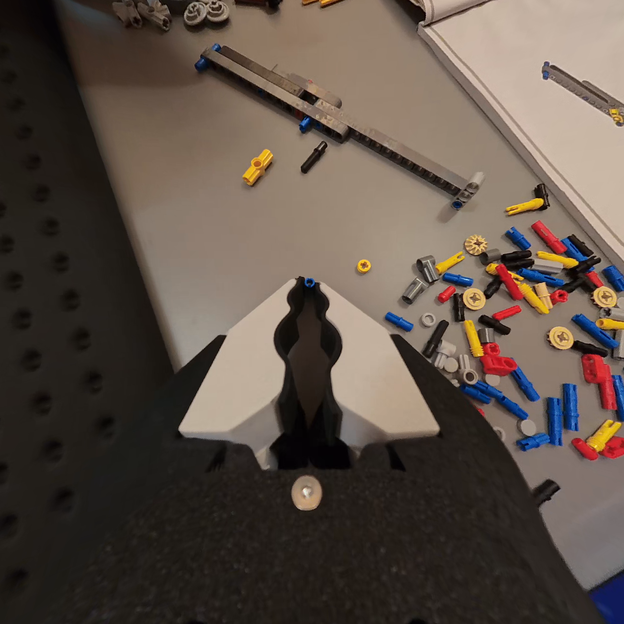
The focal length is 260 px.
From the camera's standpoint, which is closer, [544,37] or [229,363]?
[229,363]

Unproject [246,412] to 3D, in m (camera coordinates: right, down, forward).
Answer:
(-0.017, 0.026, 0.068)

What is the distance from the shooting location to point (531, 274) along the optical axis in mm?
152

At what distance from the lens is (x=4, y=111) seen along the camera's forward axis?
0.153 meters

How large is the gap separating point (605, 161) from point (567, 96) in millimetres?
54

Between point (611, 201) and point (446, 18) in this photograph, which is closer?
point (611, 201)

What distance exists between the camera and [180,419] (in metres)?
0.067

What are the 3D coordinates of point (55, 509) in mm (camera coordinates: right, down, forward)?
(-108, 83, 110)

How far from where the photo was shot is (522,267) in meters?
0.155

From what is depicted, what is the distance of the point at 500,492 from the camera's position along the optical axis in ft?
0.173

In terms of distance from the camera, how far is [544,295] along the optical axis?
5.88 inches

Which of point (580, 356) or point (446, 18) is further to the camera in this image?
point (446, 18)

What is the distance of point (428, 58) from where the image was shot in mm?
192

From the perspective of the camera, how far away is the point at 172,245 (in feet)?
0.521

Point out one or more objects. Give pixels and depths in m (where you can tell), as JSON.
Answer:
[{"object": "black pin", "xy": [313, 157], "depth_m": 0.168}, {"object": "long grey beam assembly", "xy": [304, 104], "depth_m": 0.173}, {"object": "yellow connector", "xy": [257, 166], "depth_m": 0.168}, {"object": "black perforated panel", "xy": [40, 270], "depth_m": 0.133}, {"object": "blue pin", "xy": [309, 282]}]

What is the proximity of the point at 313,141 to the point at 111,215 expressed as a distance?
0.437 feet

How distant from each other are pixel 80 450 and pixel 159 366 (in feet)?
0.148

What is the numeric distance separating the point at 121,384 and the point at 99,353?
0.74 inches
